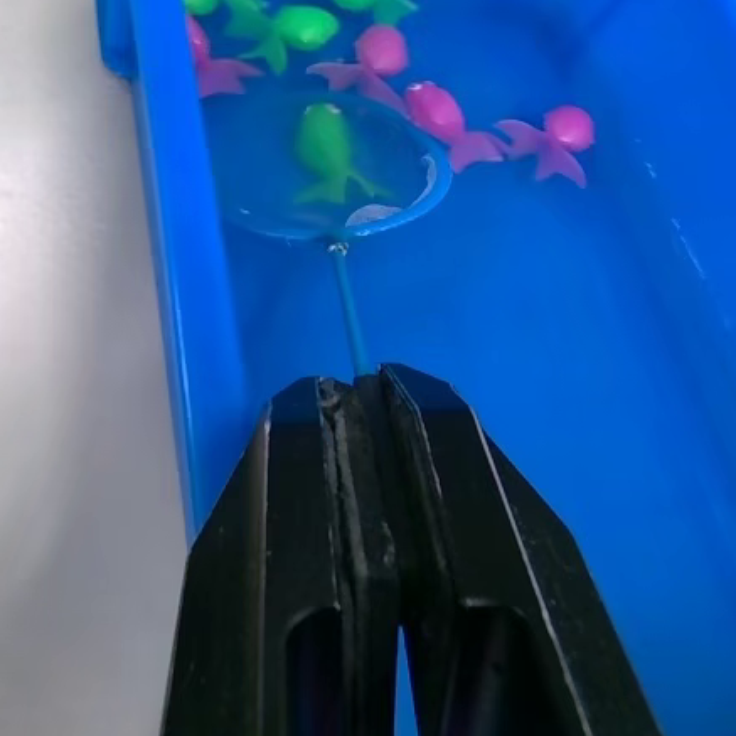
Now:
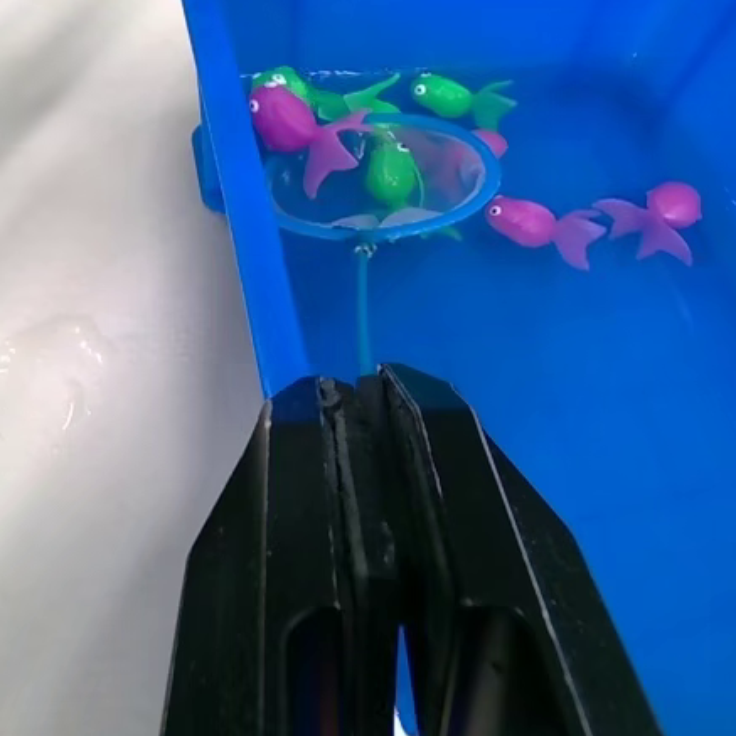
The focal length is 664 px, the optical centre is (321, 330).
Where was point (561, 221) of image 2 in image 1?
[474, 138]
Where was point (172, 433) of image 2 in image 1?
[45, 302]
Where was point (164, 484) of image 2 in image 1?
[31, 354]
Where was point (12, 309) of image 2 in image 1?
out of view
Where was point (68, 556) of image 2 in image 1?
out of view
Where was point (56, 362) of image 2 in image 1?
out of view
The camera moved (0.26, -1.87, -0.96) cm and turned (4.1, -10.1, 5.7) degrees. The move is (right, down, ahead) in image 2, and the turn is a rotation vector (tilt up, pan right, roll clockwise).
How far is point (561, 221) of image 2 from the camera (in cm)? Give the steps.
In image 1: (474, 138)
Lens distortion: small
Corrected for the turn = (474, 138) rotated by (-4.1, 10.1, -5.7) degrees = (581, 159)
Parallax in y = 159 − 221 = -62 px
Pixels from centre = 159 − 330 = -171 px
Depth = (focal length × move down − pixels from centre × move ahead) / parallax = (664 × (-1.87) − (-171) × (-0.96)) / (-62) = (-1241.68 − 164.16) / (-62) = -1405.84 / (-62) = 22.7 cm
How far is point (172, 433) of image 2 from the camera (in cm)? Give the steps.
In image 1: (45, 302)
Lens distortion: small
Corrected for the turn = (45, 302) rotated by (-4.1, 10.1, -5.7) degrees = (175, 370)
Parallax in y = 370 − 433 = -63 px
Pixels from centre = 370 − 330 = 40 px
Depth = (focal length × move down − pixels from centre × move ahead) / parallax = (664 × (-1.87) − 40 × (-0.96)) / (-63) = (-1241.68 − (-38.4)) / (-63) = -1203.28 / (-63) = 19.1 cm
